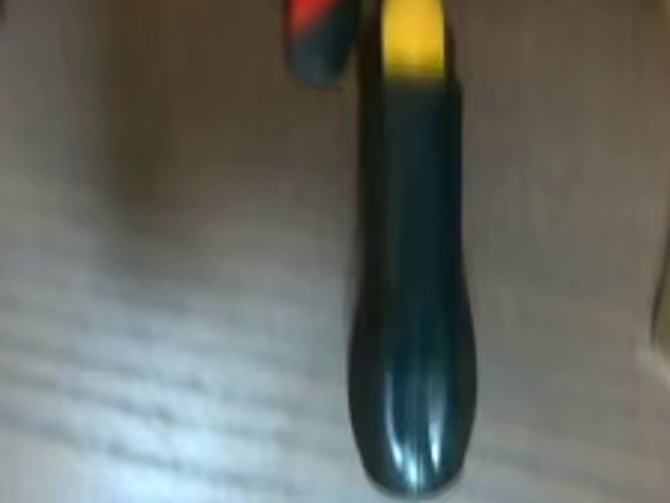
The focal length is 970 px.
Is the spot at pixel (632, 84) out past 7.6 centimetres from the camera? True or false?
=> True
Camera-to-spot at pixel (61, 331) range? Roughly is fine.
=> 19 centimetres
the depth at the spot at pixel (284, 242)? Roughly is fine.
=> 18 centimetres
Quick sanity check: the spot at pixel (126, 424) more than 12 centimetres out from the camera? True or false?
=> True
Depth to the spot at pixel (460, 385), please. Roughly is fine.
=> 17 centimetres
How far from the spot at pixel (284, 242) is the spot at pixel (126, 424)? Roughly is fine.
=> 5 centimetres
